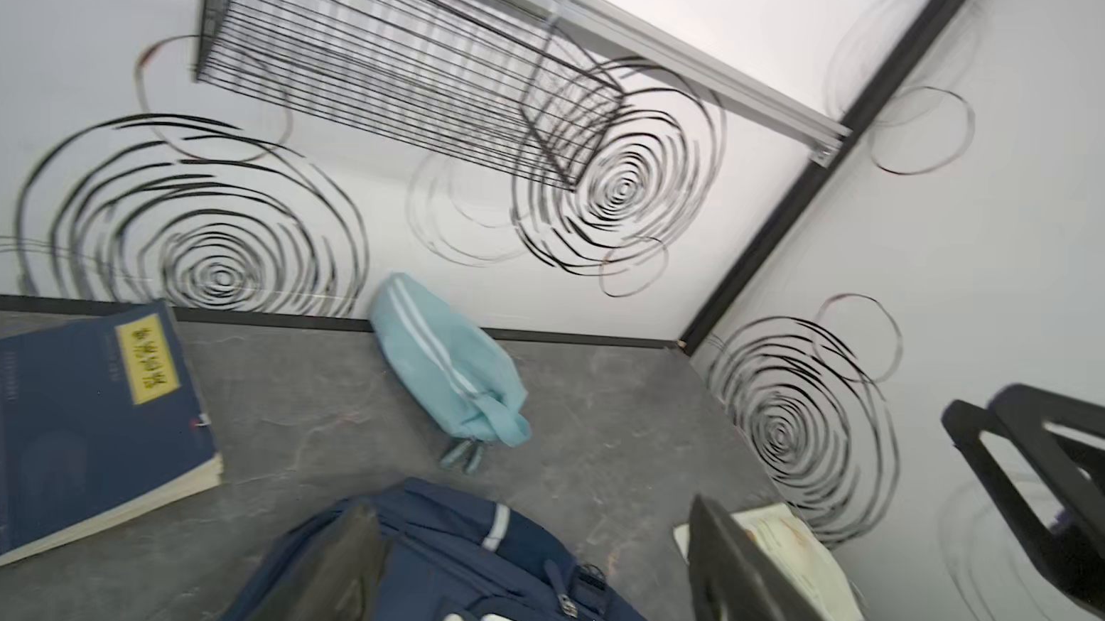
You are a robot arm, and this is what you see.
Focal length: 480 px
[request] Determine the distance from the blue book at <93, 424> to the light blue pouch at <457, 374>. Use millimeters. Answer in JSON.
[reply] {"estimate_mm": 309}
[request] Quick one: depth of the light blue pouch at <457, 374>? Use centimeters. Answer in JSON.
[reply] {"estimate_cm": 54.0}
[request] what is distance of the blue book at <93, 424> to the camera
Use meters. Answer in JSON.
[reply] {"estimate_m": 0.377}
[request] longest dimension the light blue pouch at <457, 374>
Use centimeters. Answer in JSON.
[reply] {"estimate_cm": 24.4}
